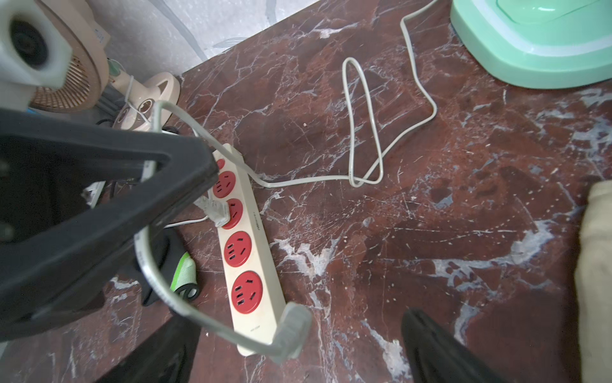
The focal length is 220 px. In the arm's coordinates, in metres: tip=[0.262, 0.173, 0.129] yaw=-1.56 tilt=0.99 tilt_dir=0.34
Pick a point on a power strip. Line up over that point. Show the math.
Power strip: at (256, 297)
Going straight down, the gripper lands at: (359, 311)
Error right in the picture ≈ -0.089 m
Error up in the picture ≈ 0.011 m
Picture right, in the arm's axes = (cos(yaw), sin(yaw)) = (cos(-1.56), sin(-1.56)) = (0.011, -1.000)
Picture up, in the arm's axes = (-sin(yaw), cos(yaw)) = (1.000, 0.011)
Move = error right * picture right + error up * picture up = -0.089 * (0.011, -1.000) + 0.011 * (1.000, 0.011) = (0.010, 0.089) m
New position = tip + move = (0.262, 0.173) + (0.010, 0.089) = (0.272, 0.262) m
Distance to move = sqrt(0.010^2 + 0.089^2) = 0.090 m
Already lined up (within 0.02 m)? 0.090 >= 0.02, so no
